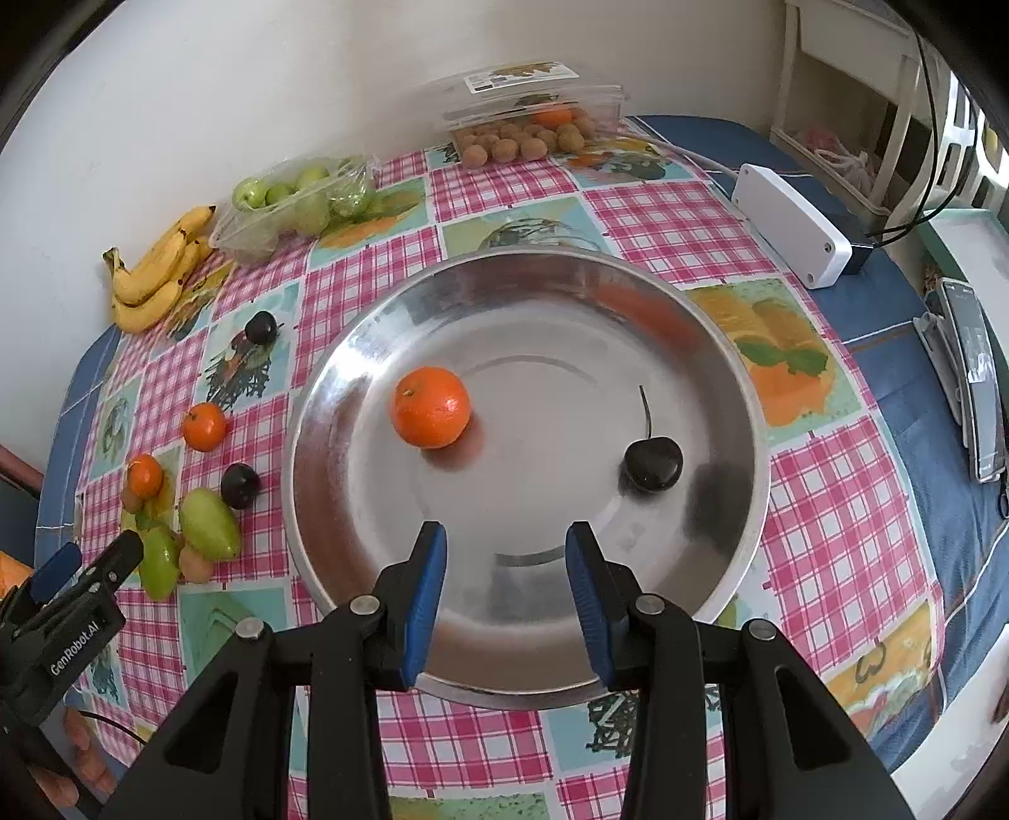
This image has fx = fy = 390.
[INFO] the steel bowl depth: 17.1 cm
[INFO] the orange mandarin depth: 17.8 cm
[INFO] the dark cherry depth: 16.3 cm
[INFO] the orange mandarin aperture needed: 4.1 cm
